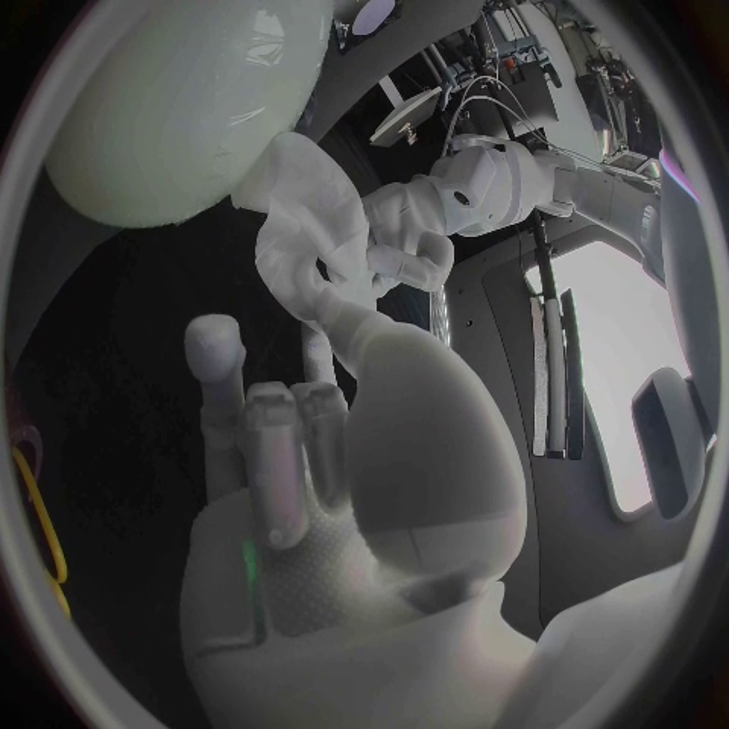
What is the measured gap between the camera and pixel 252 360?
0.53 m

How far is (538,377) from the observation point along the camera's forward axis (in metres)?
0.41

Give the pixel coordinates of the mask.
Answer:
[312,228]

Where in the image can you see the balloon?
[183,107]

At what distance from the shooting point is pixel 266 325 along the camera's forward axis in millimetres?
589
